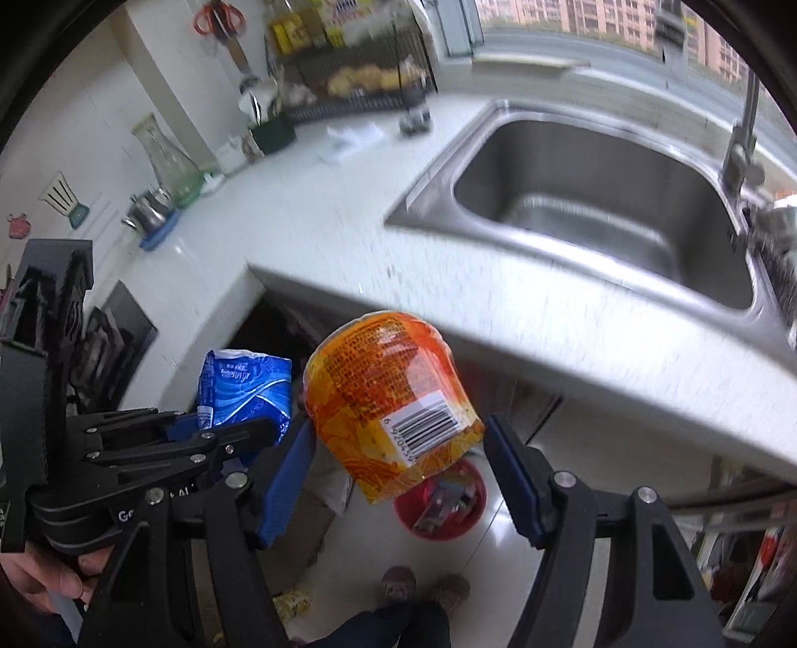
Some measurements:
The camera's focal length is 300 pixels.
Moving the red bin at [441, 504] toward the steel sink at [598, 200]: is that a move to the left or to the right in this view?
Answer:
right
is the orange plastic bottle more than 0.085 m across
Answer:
nope
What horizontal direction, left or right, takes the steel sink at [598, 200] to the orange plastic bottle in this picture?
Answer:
left
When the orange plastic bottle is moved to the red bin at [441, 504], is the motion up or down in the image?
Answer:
down
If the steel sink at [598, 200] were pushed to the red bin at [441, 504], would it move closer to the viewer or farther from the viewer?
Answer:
farther
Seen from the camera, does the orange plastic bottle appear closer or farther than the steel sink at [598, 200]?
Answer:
closer
